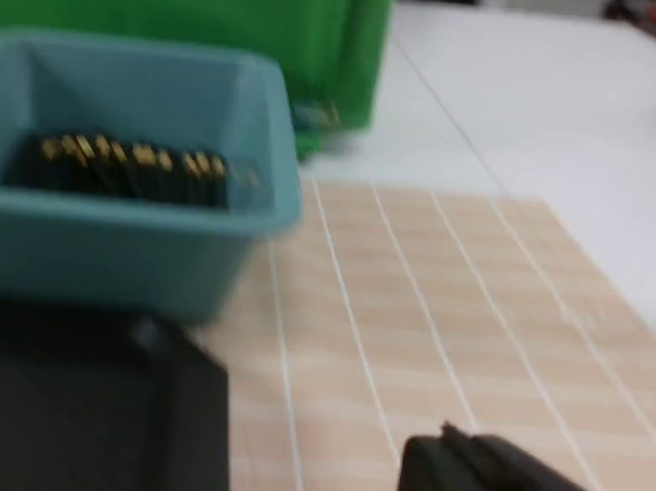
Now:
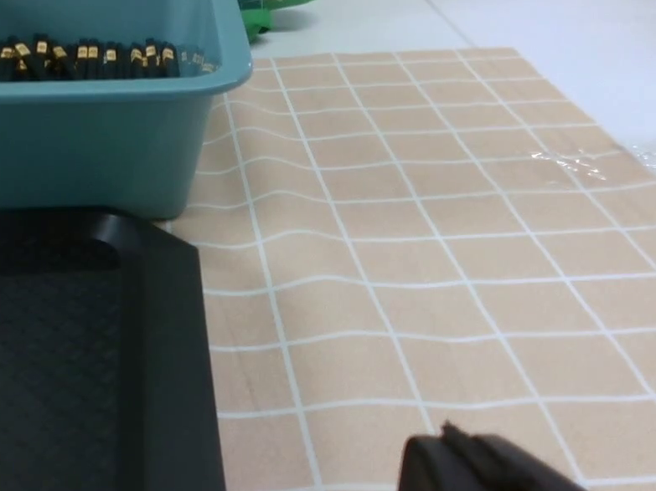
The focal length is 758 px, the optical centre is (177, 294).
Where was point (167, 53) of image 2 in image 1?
[218, 166]
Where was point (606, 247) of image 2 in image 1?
[615, 419]
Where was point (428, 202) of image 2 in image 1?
[449, 349]
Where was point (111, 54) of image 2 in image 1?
[167, 163]
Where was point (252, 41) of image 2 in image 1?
[301, 162]
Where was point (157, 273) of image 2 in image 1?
[187, 392]
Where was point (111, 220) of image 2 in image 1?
[148, 328]
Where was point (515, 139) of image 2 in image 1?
[538, 295]
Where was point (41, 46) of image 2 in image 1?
[101, 142]
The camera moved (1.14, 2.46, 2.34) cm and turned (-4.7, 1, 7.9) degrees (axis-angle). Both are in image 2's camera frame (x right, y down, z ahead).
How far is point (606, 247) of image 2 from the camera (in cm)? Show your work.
Match in image 1: (615, 419)
Lens distortion: small
With the camera's turn undone = (615, 419) rotated by (4.7, -1, -7.9) degrees = (603, 296)
Parallax in y = 296 - 247 = 49 px
Pixels from centre = 296 - 294 = 2 px
Depth = (focal length * move down - pixels from centre * move ahead) / parallax = (758 * 2.46 - 2 * 2.34) / 49 = (1864.68 - 4.68) / 49 = 1860 / 49 = 38.0 cm
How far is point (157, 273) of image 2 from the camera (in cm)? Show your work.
Match in image 1: (187, 392)
Lens distortion: small
With the camera's turn undone = (187, 392) rotated by (4.7, -1, -7.9) degrees = (183, 328)
Parallax in y = 328 - 273 = 55 px
Pixels from centre = 328 - 294 = 34 px
Depth = (focal length * move down - pixels from centre * move ahead) / parallax = (758 * 2.46 - 34 * 2.34) / 55 = (1864.68 - 79.56) / 55 = 1785.12 / 55 = 32.5 cm
